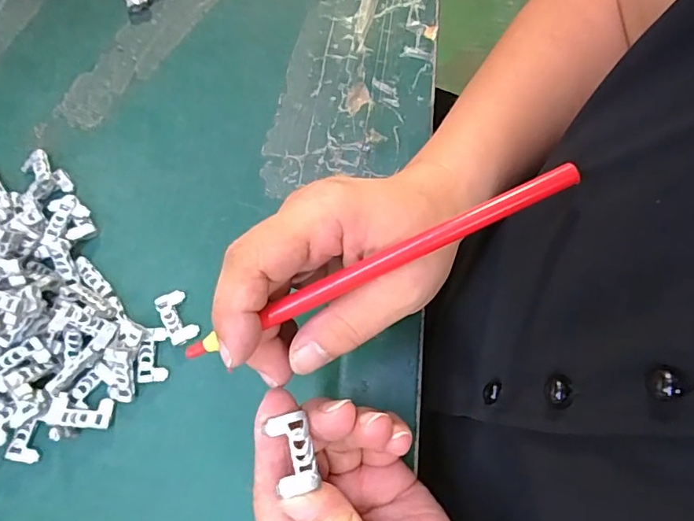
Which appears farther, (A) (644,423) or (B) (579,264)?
(B) (579,264)

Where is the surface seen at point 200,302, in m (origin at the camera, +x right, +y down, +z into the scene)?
(-0.085, 0.025, 0.300)

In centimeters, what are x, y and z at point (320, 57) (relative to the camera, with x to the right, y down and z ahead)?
(-1.7, -13.4, 33.0)

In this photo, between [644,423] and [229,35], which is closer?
[644,423]

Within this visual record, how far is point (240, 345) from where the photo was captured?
0.598 ft

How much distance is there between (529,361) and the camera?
202 millimetres

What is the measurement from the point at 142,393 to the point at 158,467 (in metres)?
0.042

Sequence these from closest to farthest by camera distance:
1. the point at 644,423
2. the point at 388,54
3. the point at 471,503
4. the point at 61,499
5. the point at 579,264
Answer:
the point at 644,423 < the point at 579,264 < the point at 471,503 < the point at 61,499 < the point at 388,54

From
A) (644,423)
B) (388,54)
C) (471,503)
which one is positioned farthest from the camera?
(388,54)

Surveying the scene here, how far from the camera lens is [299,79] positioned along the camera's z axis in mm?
329

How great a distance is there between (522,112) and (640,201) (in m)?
0.100

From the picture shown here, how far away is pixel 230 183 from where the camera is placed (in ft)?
1.042

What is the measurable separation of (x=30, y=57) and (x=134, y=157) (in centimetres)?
11.0

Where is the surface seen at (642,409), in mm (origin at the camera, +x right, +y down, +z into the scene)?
(94, 48, 151)

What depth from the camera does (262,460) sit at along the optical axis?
7.97 inches

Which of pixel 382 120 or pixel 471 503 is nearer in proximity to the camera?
pixel 471 503

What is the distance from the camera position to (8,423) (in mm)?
284

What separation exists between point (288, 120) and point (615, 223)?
21.5 centimetres

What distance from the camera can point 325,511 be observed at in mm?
192

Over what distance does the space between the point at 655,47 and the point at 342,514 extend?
8.73 inches

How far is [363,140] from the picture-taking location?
312 millimetres

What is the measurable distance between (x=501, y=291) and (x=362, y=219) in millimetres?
82

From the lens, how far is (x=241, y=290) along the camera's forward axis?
7.01 inches
